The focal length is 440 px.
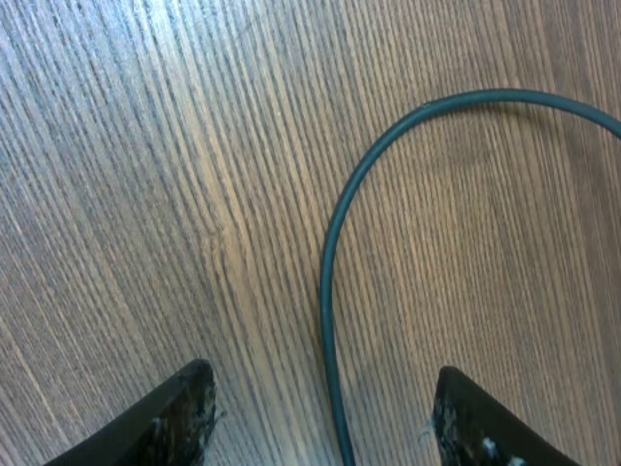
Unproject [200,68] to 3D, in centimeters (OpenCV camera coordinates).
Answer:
(-3.1, -4.7, 12.5)

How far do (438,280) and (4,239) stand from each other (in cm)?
13.4

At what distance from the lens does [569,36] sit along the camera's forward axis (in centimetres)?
14.9

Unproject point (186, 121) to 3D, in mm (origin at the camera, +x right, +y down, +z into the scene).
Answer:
(-36, -32, 127)

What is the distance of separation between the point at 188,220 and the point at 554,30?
14.1cm

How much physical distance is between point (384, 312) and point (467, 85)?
83mm

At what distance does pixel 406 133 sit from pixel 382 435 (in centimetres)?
10.9

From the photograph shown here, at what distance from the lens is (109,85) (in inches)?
4.77

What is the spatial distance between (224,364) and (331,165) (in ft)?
0.238

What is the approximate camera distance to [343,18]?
0.432 ft

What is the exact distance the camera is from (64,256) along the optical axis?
0.126m

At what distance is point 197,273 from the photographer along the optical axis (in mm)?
135

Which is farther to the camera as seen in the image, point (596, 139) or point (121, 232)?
point (596, 139)

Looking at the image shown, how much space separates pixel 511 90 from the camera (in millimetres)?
145

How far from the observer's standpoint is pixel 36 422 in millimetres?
132

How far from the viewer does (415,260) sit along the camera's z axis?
15.0 cm

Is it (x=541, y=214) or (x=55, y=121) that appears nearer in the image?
(x=55, y=121)

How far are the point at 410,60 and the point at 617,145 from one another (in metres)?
0.092

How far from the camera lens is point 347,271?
0.476 feet

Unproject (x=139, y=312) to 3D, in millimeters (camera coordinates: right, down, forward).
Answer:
(-51, 24, 133)
